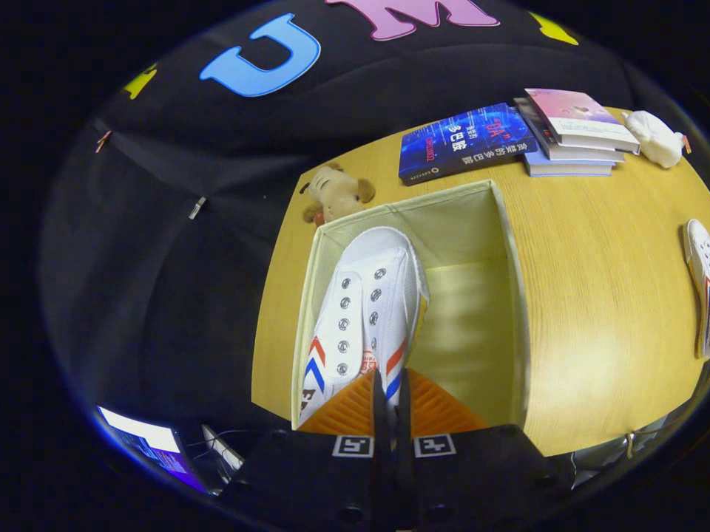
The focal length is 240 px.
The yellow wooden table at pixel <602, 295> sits 17.8 centimeters from the camera.
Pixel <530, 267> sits 26.0 centimeters from the camera.
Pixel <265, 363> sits 50.7 centimeters from the camera.
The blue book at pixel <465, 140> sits 35.2 centimeters from the camera.
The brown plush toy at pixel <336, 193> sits 50.1 centimeters from the camera.
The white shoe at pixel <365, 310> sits 15.0 centimeters from the camera.
